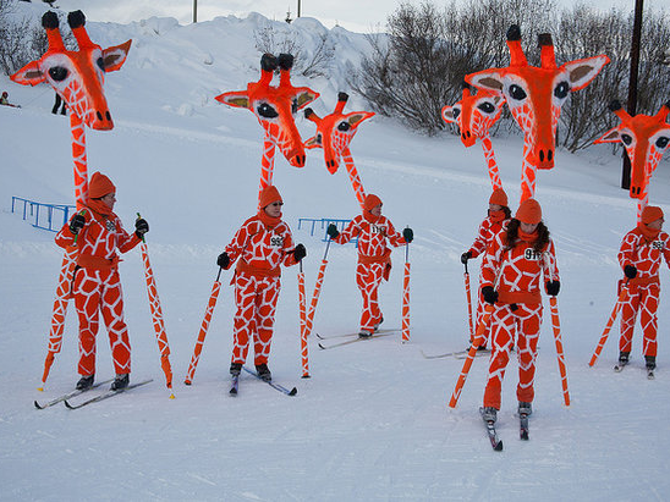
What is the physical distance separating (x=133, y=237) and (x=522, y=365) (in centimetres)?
390

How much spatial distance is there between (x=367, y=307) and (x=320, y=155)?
13.1 meters

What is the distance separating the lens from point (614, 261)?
15.8 m

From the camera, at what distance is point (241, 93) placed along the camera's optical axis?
306 inches

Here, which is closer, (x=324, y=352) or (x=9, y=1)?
(x=324, y=352)

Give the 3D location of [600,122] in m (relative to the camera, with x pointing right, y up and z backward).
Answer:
(12.06, 5.82, -29.01)

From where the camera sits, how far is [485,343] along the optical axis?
8.66 metres

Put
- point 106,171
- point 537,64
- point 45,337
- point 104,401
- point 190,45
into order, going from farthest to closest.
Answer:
point 190,45 > point 537,64 > point 106,171 > point 45,337 > point 104,401

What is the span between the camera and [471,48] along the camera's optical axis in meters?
29.9

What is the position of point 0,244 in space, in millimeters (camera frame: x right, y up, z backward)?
(-6290, 115, -12289)

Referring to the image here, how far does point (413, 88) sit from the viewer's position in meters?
30.2

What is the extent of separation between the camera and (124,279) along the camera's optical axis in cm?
1129

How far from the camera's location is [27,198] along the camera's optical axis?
14892mm

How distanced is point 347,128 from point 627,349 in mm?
4866

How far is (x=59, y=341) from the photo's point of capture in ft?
21.0

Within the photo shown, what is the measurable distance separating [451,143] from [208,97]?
11.0 metres

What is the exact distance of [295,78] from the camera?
31613 mm

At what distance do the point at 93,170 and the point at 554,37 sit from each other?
23.0 meters

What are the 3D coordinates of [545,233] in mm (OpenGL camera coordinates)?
(1834, 149, -5574)

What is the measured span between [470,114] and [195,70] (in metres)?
25.5

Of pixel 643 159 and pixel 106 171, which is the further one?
pixel 106 171

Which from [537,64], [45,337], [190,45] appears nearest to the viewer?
[45,337]

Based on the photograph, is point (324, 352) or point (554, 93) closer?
point (554, 93)
